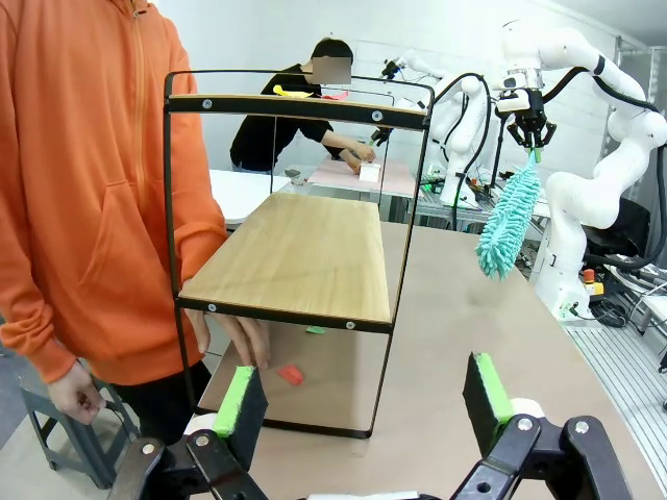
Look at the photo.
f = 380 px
**Is it the spot at pixel 377,23 or the shelf at pixel 298,251 that's farther from the camera?
[A] the shelf at pixel 298,251 [B] the spot at pixel 377,23**
B

**what depth is the spot at pixel 600,44 at
[A] 18 ft [B] 9 ft [C] 35 ft**
B

**Pick the farther one: the spot at pixel 473,205 or the spot at pixel 363,19.
[A] the spot at pixel 473,205 [B] the spot at pixel 363,19**
B

**Which one is more distant from the lens: the spot at pixel 418,48 or the spot at pixel 631,308?
[A] the spot at pixel 418,48 [B] the spot at pixel 631,308**
A

**how far apart the shelf at pixel 298,251 and the spot at pixel 473,205
[A] 6 ft [B] 12 ft [C] 1 ft [D] 3 ft**
A

**Is it more than 0.8 ft from the camera to the spot at pixel 402,438?
[A] No [B] Yes**
B

